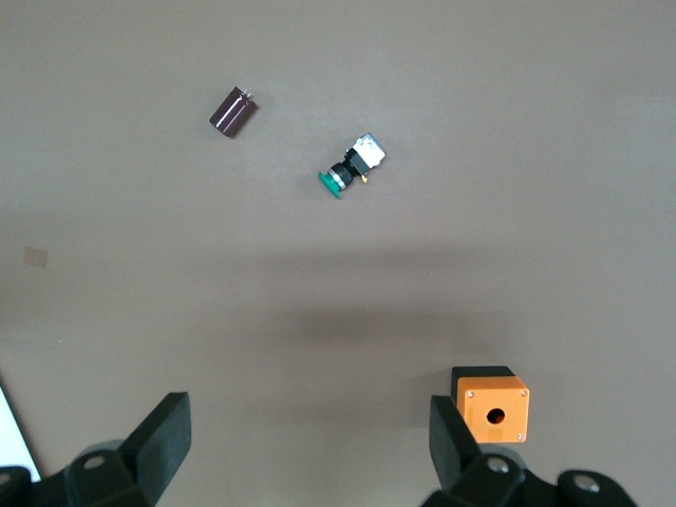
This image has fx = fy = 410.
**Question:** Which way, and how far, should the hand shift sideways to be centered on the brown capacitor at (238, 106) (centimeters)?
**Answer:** 10.3 cm to the left.

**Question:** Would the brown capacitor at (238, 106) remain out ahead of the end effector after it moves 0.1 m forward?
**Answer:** Yes.

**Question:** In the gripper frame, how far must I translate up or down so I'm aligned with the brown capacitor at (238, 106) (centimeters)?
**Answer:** 19.4 cm up.

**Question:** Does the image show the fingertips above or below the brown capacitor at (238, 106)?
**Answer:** Below.

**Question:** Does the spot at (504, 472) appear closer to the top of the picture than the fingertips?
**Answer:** No.

